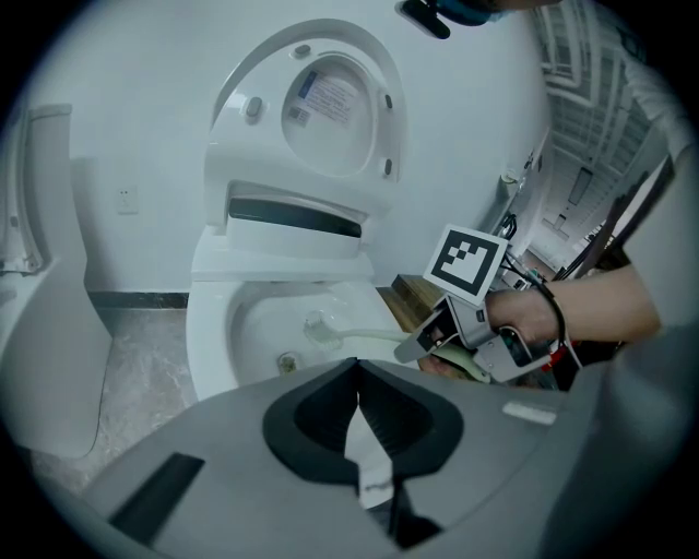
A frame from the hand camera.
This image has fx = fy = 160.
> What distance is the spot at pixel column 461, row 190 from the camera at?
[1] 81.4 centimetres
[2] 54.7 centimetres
1
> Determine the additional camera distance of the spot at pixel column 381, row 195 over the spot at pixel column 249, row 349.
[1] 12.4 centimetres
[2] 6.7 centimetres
2
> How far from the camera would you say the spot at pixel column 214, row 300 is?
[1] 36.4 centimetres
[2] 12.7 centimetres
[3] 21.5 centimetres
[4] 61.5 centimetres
3
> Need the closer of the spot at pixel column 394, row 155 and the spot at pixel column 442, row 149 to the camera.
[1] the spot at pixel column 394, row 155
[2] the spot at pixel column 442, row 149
1
